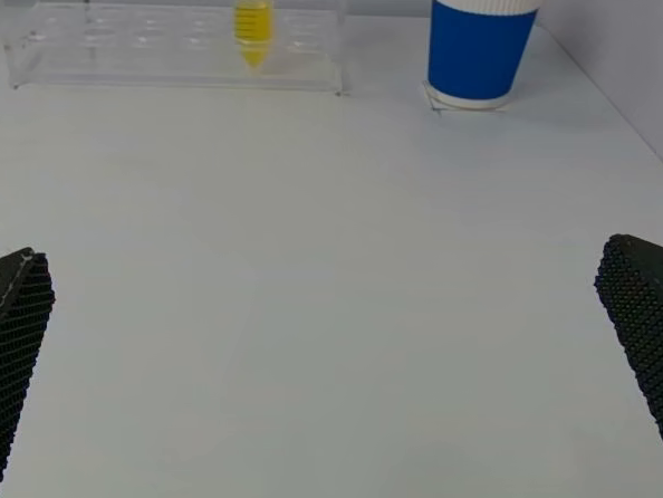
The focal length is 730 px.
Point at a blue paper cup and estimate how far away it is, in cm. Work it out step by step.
Position in the image: (483, 5)
Endpoints: (431, 25), (529, 31)
Apparent size = √((529 - 431)² + (31 - 25)²) = 98 px
Real size ≈ 6.3 cm
Depth = focal length · real size / apparent size = 730 · 6.3 / 98 = 46.9 cm
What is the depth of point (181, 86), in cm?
51.8
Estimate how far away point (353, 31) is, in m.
0.622
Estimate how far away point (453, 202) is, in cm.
40.5
